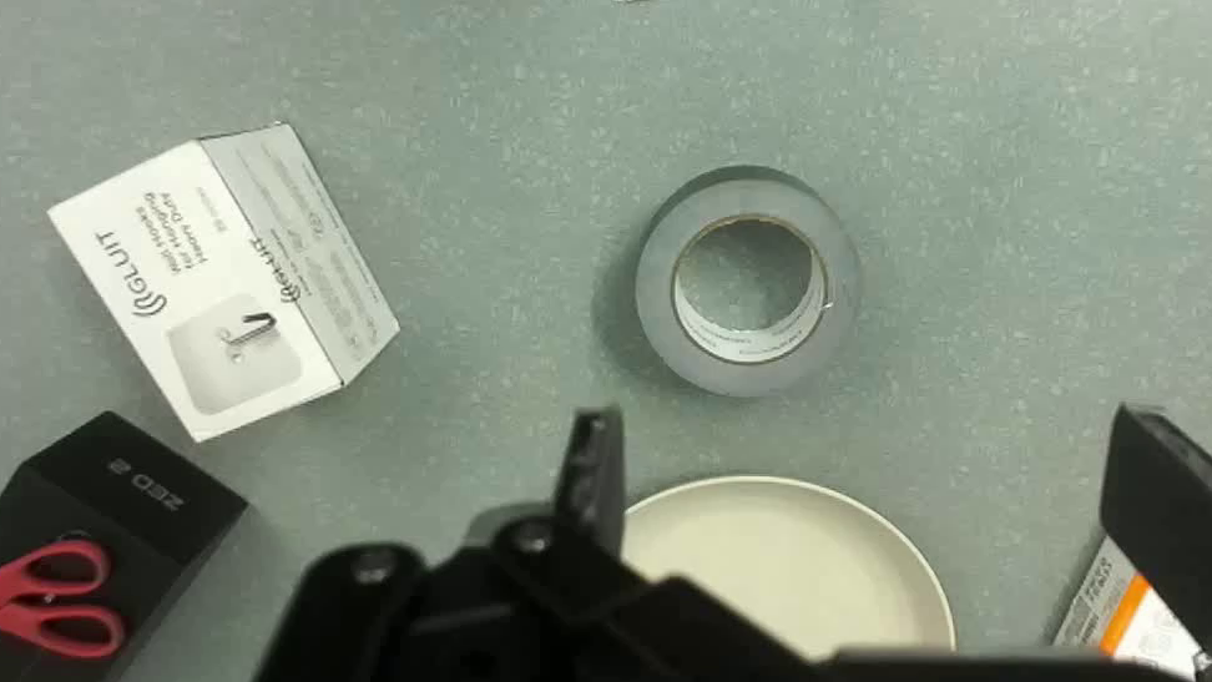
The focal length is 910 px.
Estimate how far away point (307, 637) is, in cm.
9.7
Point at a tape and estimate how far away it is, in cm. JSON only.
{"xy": [737, 362], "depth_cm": 48.8}
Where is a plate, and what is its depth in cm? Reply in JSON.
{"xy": [771, 540], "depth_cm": 57.2}
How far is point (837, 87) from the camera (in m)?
0.489
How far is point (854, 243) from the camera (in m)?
0.515
